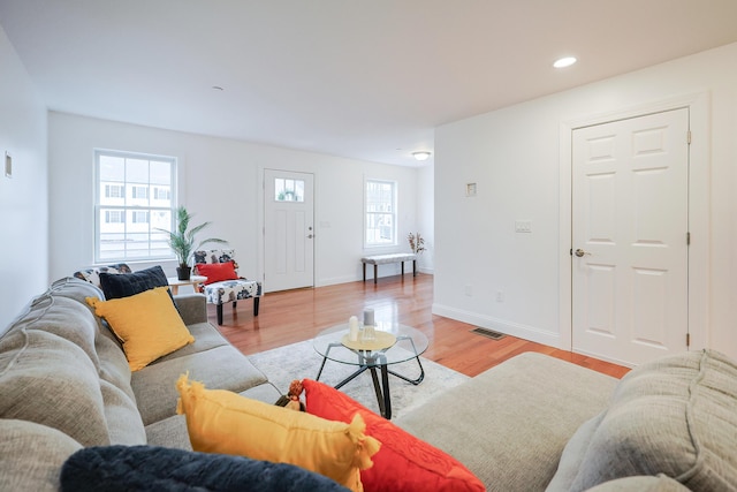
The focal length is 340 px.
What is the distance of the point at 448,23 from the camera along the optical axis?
2.10m

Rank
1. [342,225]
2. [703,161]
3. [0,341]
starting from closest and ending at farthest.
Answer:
[0,341] < [703,161] < [342,225]

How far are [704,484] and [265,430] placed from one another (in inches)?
26.4

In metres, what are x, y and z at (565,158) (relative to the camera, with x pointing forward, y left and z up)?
(3.10, -1.82, 0.81)

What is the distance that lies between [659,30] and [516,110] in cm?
133

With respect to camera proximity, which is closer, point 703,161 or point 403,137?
point 703,161

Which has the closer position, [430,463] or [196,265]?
[430,463]

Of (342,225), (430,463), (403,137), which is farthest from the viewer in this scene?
(342,225)

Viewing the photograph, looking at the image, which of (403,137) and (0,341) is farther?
(403,137)

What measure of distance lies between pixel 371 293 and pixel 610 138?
3826 mm

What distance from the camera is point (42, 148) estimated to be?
11.3ft

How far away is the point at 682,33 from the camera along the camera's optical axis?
7.23 ft

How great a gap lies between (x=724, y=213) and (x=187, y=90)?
14.6 ft

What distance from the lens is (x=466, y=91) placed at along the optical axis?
3139mm

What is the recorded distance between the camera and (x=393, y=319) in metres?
4.10

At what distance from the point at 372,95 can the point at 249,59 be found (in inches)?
47.0

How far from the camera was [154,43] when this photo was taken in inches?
91.4

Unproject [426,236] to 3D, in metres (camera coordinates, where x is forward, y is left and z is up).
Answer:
(7.70, -1.33, 0.21)

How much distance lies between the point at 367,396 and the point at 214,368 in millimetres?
1034

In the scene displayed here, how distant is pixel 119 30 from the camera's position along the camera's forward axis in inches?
86.0

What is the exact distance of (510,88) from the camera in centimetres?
305

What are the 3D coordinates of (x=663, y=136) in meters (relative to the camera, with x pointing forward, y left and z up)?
(2.59, -2.27, 0.84)

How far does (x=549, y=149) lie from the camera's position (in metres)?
3.22
